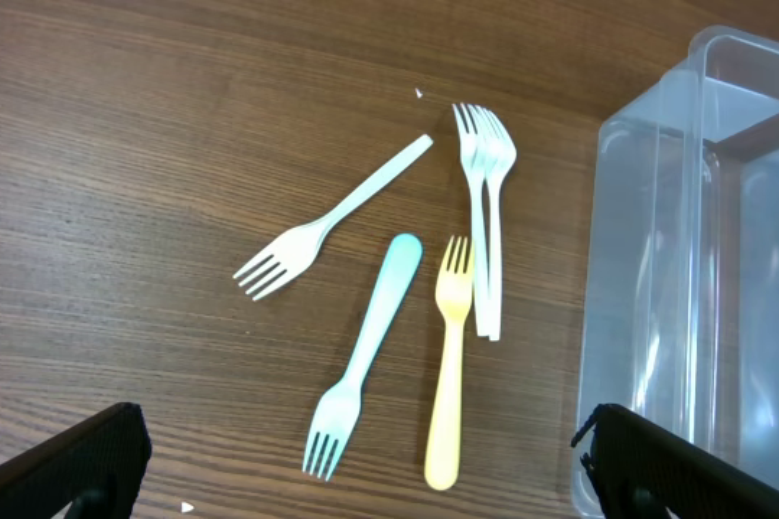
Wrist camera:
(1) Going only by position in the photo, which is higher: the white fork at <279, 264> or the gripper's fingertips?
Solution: the white fork at <279, 264>
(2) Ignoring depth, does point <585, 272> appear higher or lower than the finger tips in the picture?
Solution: higher
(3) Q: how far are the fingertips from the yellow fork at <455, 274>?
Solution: 9.0 inches
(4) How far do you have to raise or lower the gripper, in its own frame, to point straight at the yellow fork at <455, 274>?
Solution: down: 2.9 inches
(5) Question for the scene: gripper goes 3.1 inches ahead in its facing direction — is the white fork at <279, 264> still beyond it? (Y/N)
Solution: Y
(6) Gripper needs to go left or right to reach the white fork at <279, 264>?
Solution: left
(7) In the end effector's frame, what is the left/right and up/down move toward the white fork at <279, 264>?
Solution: left: 2.3 inches / down: 2.3 inches
